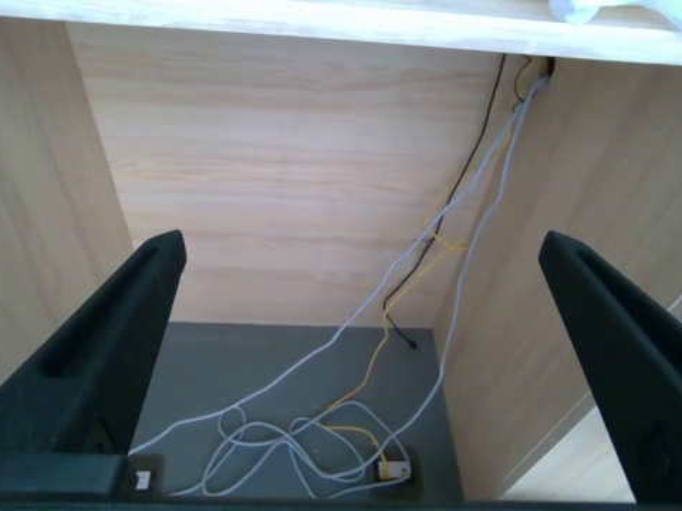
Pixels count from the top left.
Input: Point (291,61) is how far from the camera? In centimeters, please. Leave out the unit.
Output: 75.9
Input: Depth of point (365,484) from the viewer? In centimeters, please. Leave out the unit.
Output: 100.5
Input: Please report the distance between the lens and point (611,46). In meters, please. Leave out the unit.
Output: 0.268
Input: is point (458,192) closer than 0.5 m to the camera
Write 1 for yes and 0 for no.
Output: 0
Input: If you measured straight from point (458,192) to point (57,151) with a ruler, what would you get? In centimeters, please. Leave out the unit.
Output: 70.5
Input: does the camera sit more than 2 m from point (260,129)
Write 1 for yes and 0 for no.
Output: 0
